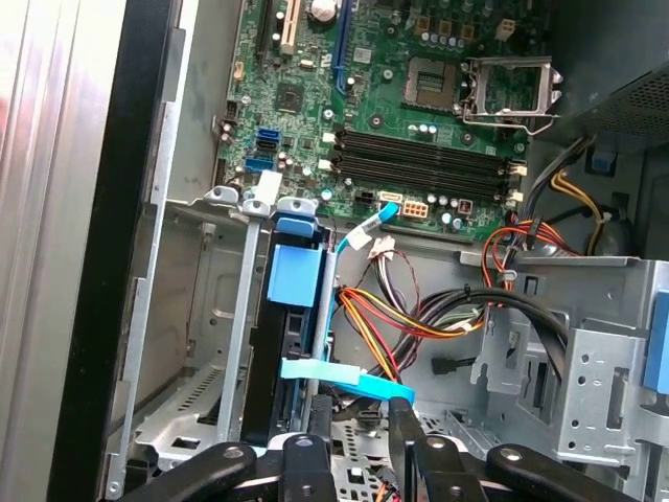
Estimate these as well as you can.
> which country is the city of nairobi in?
kenya
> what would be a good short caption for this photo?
gripper reaching into an open desktop computer
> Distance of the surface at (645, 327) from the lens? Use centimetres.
19.4 cm
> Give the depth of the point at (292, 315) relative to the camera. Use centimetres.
19.5 cm
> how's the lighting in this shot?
fairly bright and clear
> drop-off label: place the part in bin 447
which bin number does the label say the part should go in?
bin 447
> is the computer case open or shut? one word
open
